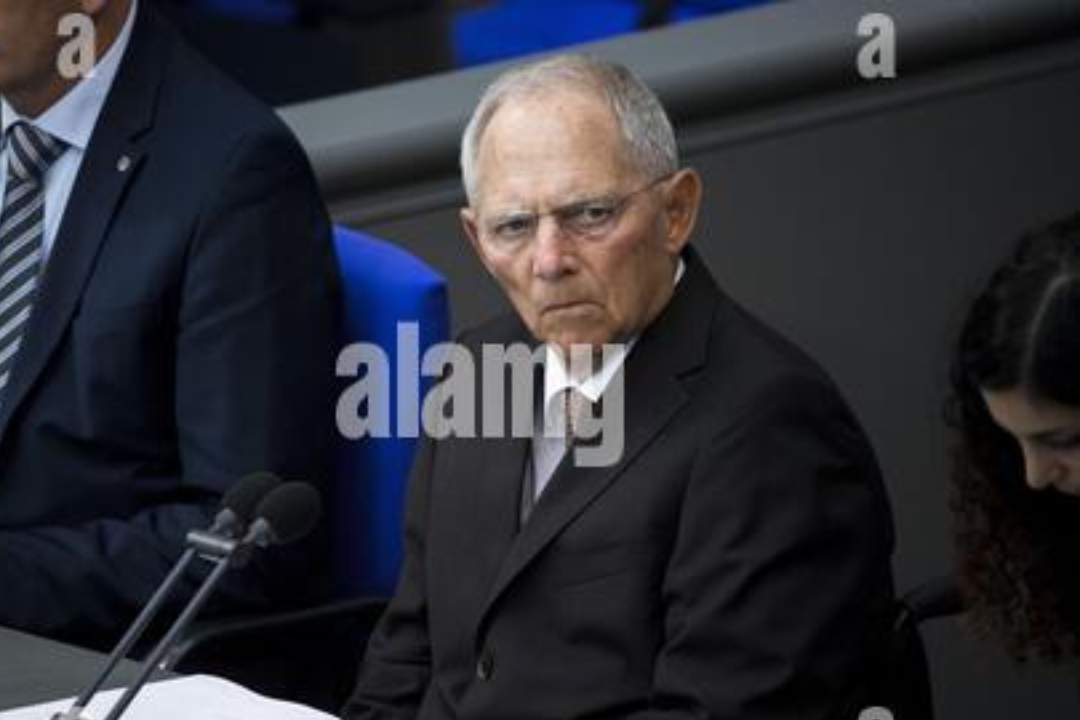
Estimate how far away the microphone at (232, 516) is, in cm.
530.9
